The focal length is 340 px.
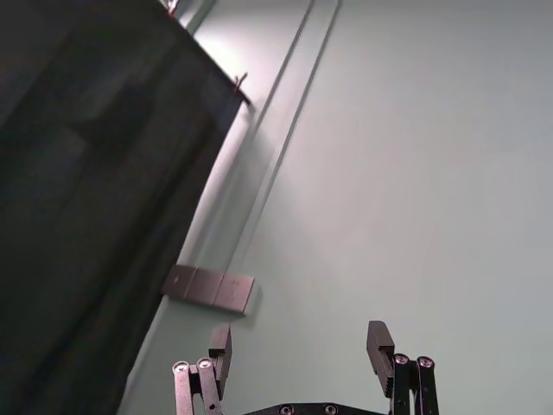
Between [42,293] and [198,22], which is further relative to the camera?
[198,22]

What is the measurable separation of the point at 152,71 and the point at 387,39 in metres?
0.767

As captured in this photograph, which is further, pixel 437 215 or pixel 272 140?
pixel 272 140

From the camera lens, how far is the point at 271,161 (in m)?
1.054

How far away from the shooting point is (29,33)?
2.350ft

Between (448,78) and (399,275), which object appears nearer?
(399,275)

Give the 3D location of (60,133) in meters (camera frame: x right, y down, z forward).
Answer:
(-0.486, -0.168, 0.759)

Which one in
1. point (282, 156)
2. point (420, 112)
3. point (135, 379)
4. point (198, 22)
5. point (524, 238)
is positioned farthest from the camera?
point (198, 22)

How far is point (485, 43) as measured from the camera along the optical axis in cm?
98.2

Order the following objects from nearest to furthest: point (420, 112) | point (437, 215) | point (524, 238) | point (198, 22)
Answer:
point (524, 238)
point (437, 215)
point (420, 112)
point (198, 22)

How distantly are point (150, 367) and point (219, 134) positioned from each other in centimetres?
71.8

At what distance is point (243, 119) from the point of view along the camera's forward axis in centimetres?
120.4

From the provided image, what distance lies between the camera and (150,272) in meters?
0.900

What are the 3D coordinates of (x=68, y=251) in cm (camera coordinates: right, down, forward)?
(-47.2, 9.8, 77.0)

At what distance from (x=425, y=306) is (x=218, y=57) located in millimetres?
1262

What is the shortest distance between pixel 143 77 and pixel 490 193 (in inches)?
36.16

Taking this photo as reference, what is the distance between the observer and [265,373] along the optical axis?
739 mm

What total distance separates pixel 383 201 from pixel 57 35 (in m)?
0.848

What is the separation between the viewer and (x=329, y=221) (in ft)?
2.865

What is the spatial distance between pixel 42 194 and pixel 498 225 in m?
0.985

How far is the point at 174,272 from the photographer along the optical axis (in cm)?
91.5

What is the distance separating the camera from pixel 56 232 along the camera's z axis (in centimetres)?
75.4

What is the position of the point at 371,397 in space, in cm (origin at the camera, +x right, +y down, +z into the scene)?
(18.3, 36.3, 64.8)
